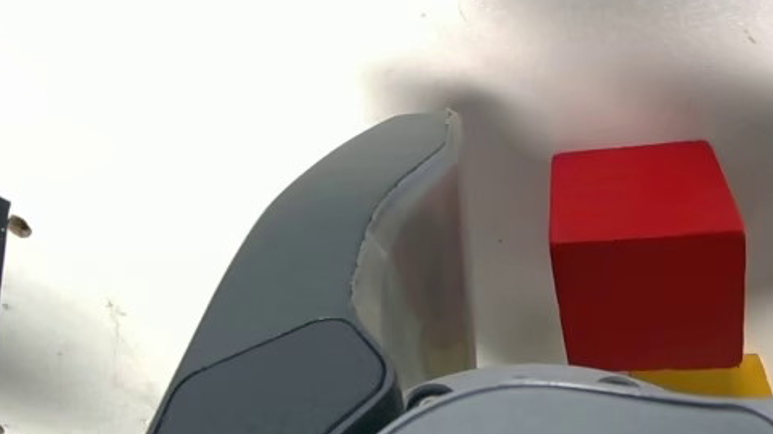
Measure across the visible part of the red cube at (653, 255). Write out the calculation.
Actual size: about 3.7 cm
Endpoints: (552, 258), (744, 254)
Apparent size = sqrt((744 - 552)^2 + (258 - 254)^2) = 192 px
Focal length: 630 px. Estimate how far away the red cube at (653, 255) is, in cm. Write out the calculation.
Depth = focal length * actual size / apparent size = 630 * 3.7 / 192 = 12.1 cm
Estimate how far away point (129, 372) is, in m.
0.246
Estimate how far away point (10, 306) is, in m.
0.237
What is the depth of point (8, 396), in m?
0.269
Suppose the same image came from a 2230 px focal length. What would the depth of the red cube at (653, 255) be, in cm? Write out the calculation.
Depth = focal length * actual size / apparent size = 2230 * 3.7 / 192 = 43.0 cm
